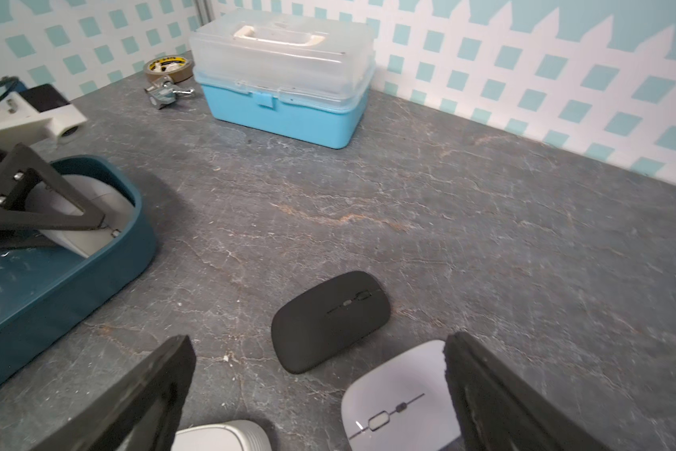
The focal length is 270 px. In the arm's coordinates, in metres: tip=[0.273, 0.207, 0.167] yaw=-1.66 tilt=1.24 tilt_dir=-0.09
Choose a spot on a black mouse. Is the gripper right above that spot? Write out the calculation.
Black mouse: pixel (341, 310)
Going straight down, the gripper lands at: (321, 428)
Gap right in the image ≈ 0.018 m
Gap up in the image ≈ 0.074 m
Image right, in the arm's axes = (cos(yaw), sin(yaw)) = (cos(-1.66), sin(-1.66)) = (-0.089, -0.996)
Image up, in the arm's axes = (-sin(yaw), cos(yaw)) = (0.996, -0.089)
Move = gap right × image right + gap up × image up = 0.018 × (-0.089, -0.996) + 0.074 × (0.996, -0.089) = (0.072, -0.025) m
New position = tip + move = (0.273, 0.207) + (0.072, -0.025) = (0.345, 0.182) m
Length of the move = √(0.072² + (-0.025)²) = 0.076 m
Lined up (within 0.02 m)? 0.076 ≥ 0.02, so no
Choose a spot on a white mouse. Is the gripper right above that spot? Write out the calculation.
White mouse: pixel (397, 410)
Going straight down, the gripper lands at: (321, 428)
Gap right in the image ≈ 0.055 m
Gap up in the image ≈ 0.007 m
Image right, in the arm's axes = (cos(yaw), sin(yaw)) = (cos(-1.66), sin(-1.66)) = (-0.089, -0.996)
Image up, in the arm's axes = (-sin(yaw), cos(yaw)) = (0.996, -0.089)
Move = gap right × image right + gap up × image up = 0.055 × (-0.089, -0.996) + 0.007 × (0.996, -0.089) = (0.002, -0.055) m
New position = tip + move = (0.273, 0.207) + (0.002, -0.055) = (0.275, 0.152) m
Length of the move = √(0.002² + (-0.055)²) = 0.055 m
Lined up (within 0.02 m)? 0.055 ≥ 0.02, so no
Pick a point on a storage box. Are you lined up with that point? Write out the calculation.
Storage box: pixel (283, 70)
Going straight down, the gripper lands at: (321, 428)
Gap right in the image ≈ -0.051 m
Gap up in the image ≈ 0.343 m
Image right, in the arm's axes = (cos(yaw), sin(yaw)) = (cos(-1.66), sin(-1.66)) = (-0.089, -0.996)
Image up, in the arm's axes = (-sin(yaw), cos(yaw)) = (0.996, -0.089)
Move = gap right × image right + gap up × image up = -0.051 × (-0.089, -0.996) + 0.343 × (0.996, -0.089) = (0.346, 0.020) m
New position = tip + move = (0.273, 0.207) + (0.346, 0.020) = (0.619, 0.227) m
Length of the move = √(0.346² + 0.020²) = 0.347 m
Lined up (within 0.02 m)? 0.347 ≥ 0.02, so no
